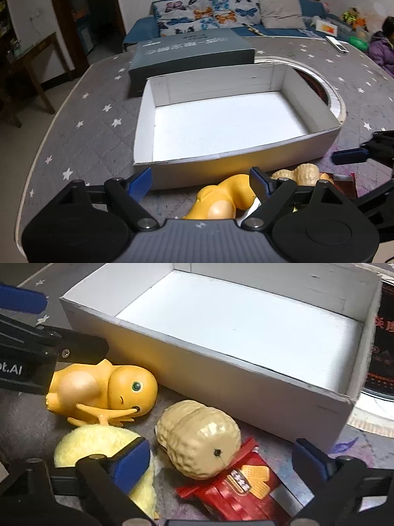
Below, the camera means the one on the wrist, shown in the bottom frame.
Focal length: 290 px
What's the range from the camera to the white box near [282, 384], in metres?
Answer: about 0.158 metres
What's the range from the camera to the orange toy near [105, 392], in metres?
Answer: about 0.202 metres
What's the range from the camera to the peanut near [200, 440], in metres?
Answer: about 0.152 metres
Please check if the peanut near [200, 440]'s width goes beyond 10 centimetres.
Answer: no
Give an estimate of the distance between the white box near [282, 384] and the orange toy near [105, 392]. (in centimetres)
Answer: about 12.9 centimetres
